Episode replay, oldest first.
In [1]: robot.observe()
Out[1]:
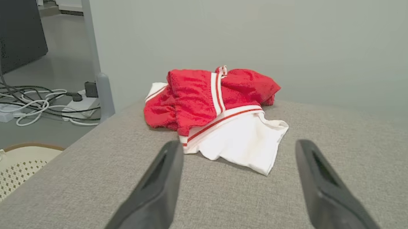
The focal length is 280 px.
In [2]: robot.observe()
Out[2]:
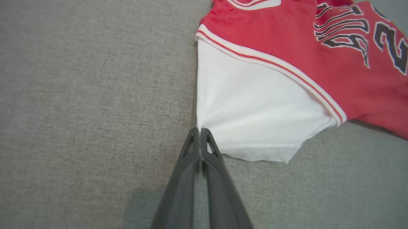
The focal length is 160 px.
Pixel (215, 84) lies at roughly 133 millimeters from the camera.
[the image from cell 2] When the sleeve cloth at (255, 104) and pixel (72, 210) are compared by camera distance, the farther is the sleeve cloth at (255, 104).
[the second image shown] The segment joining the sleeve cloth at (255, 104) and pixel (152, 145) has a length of 89 millimeters.
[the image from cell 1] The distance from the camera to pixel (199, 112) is 364 millimeters.
